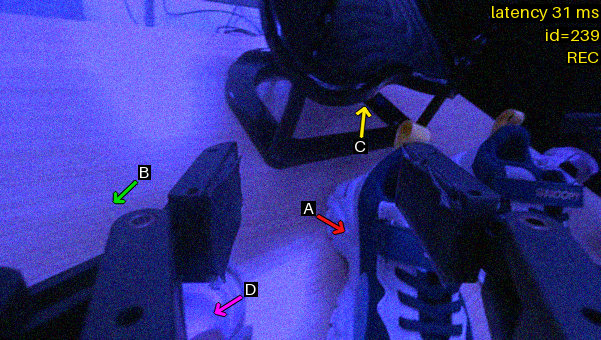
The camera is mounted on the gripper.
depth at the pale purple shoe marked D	199 mm
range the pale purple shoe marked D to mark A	117 mm
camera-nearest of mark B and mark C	mark B
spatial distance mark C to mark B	370 mm
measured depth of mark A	261 mm
